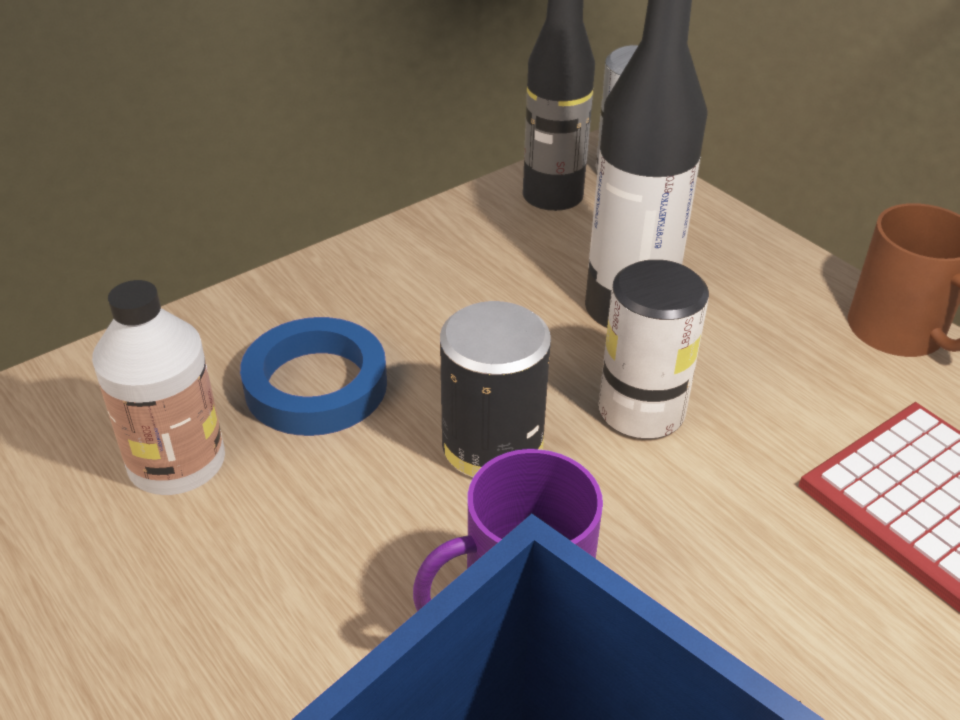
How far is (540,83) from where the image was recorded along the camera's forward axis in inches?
36.36

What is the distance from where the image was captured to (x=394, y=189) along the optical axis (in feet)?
7.531

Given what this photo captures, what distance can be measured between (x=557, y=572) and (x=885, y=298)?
51.2 cm

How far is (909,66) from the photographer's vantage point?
277.4 centimetres

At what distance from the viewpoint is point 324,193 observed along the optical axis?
7.482ft

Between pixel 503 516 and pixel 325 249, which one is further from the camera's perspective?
pixel 325 249

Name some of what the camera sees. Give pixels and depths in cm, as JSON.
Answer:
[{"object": "can", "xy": [651, 347], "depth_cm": 71.1}]

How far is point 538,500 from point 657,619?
9.57 inches

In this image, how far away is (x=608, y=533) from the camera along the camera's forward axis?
0.708 metres

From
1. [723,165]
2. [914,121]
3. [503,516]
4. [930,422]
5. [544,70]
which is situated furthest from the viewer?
[914,121]

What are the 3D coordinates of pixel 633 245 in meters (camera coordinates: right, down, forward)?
(0.119, -0.089, 0.809)

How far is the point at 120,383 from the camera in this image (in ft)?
2.169

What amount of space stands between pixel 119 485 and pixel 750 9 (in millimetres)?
2765

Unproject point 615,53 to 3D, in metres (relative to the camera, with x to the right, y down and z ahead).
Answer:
(0.128, -0.289, 0.985)

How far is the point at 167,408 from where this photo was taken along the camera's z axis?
67.9 centimetres

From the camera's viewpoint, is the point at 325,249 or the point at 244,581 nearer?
the point at 244,581

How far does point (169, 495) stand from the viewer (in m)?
0.729

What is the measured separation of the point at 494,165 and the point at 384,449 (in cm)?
169.3
